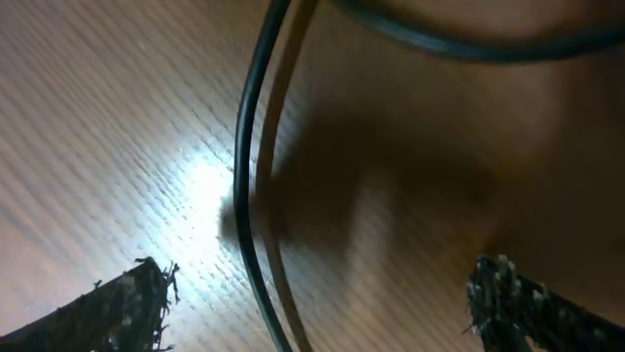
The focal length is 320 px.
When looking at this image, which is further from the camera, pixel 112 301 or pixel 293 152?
pixel 293 152

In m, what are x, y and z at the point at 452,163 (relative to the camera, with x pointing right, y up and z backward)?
(0.043, 0.003, -0.094)

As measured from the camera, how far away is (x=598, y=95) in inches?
3.24

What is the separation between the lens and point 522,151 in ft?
0.29

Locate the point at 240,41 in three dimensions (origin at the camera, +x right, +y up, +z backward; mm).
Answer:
(-21, 41, -98)

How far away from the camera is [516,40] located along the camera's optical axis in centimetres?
8.3

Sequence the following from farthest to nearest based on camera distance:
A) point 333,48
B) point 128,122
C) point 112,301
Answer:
point 128,122 → point 333,48 → point 112,301

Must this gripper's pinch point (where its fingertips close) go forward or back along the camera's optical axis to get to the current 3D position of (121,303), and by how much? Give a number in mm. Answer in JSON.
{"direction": "back", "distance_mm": 19}

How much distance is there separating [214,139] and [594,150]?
0.11 metres

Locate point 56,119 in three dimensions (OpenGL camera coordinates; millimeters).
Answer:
(-96, 21, -119)

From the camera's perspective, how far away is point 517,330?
8.1 centimetres

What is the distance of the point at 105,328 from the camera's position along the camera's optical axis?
0.07 m

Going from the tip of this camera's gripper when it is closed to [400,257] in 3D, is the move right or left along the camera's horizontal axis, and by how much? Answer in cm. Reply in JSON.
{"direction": "right", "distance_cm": 3.1}

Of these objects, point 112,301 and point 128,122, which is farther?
point 128,122

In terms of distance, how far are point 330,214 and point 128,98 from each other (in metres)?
0.08

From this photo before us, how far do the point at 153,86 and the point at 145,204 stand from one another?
45mm

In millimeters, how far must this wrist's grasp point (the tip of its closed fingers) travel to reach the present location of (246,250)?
29

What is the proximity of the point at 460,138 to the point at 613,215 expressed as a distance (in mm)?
48

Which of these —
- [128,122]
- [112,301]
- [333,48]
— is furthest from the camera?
[128,122]

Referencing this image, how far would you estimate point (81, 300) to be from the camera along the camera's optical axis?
0.226ft

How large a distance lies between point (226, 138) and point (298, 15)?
0.04 metres

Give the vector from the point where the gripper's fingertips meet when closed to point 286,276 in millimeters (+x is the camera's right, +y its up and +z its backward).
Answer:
(-8, -3, -21)

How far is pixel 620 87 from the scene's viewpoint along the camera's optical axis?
8.1 centimetres

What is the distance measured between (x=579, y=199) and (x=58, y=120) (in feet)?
0.58

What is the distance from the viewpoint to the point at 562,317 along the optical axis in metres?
0.06

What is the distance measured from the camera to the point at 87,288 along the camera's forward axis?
139mm

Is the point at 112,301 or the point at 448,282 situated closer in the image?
the point at 112,301
